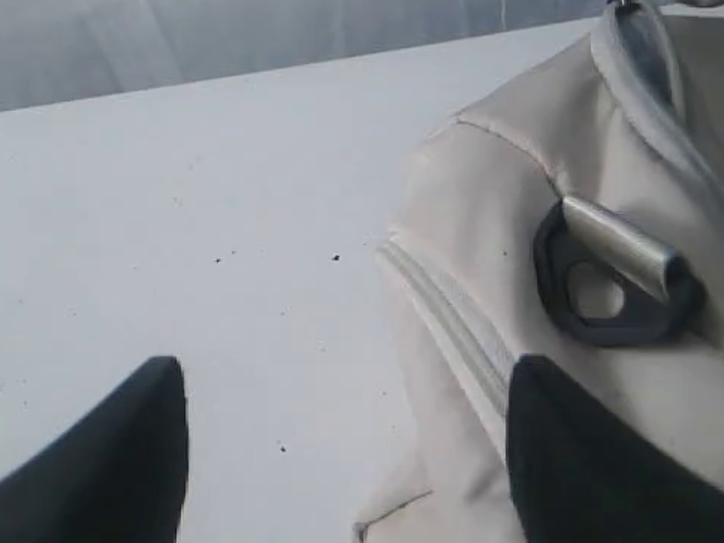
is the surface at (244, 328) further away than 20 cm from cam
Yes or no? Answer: yes
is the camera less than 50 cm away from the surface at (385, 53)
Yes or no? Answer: no
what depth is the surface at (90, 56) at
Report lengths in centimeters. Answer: It's roughly 68.9 cm from the lens.
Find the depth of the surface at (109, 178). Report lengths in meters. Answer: About 0.586 m from the camera.
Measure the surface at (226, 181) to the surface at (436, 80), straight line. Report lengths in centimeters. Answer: 19.9 cm
